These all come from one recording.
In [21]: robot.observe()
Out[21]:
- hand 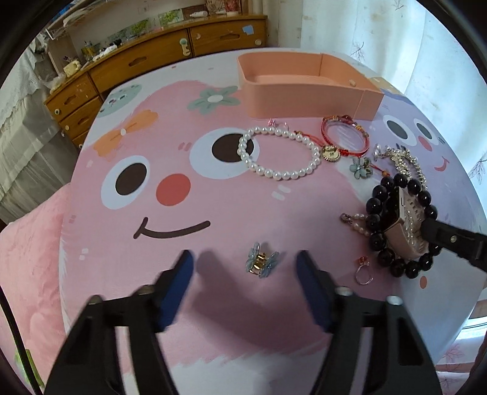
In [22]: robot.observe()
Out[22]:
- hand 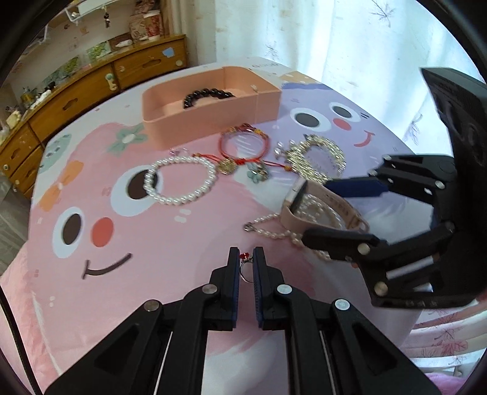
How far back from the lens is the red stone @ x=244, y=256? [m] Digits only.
0.149
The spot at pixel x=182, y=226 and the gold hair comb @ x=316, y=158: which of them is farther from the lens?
gold hair comb @ x=316, y=158
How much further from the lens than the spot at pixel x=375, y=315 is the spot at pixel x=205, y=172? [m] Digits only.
0.074
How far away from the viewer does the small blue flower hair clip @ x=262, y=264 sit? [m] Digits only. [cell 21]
0.119
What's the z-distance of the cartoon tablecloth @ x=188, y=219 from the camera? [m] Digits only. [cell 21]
0.147
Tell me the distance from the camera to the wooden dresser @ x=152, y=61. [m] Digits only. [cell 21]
0.568
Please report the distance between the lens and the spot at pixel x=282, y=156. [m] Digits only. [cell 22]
0.211
